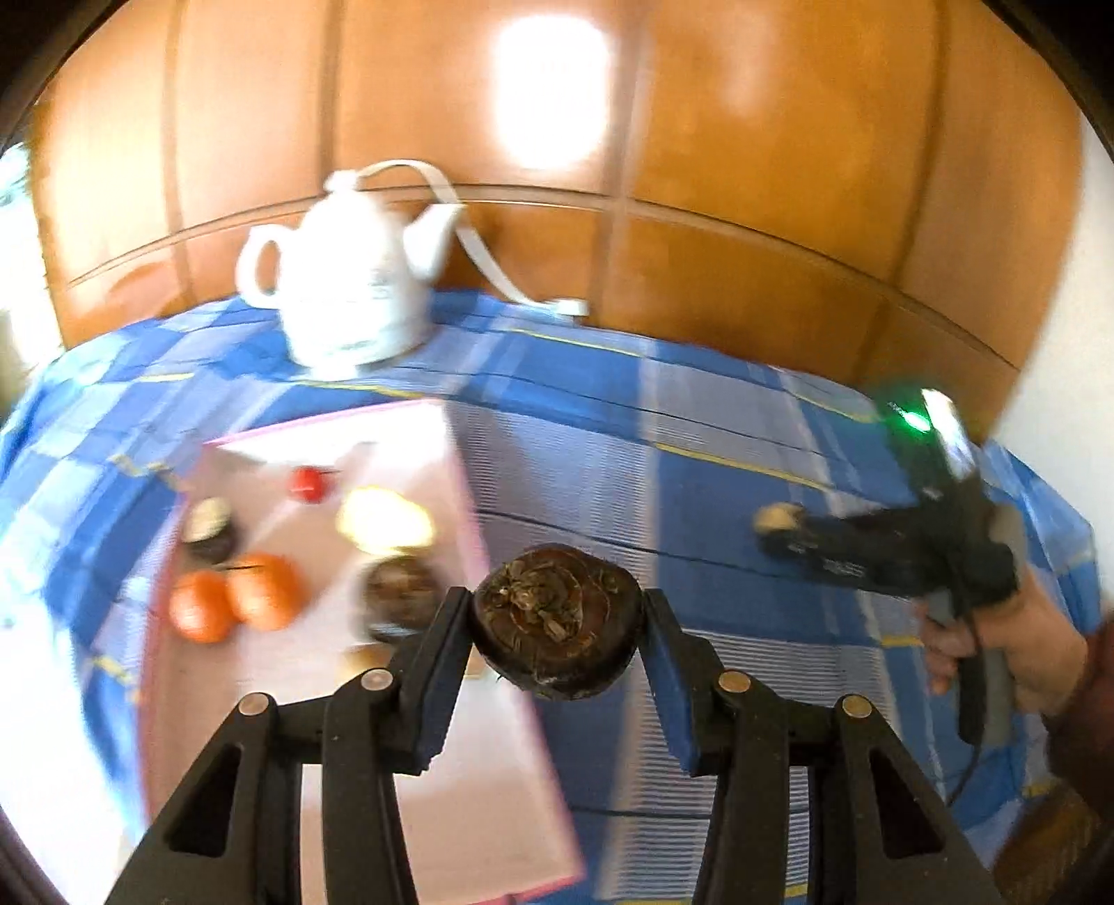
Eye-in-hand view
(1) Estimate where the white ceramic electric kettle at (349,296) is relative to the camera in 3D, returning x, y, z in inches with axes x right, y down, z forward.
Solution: (-7.1, -6.6, 12.7)
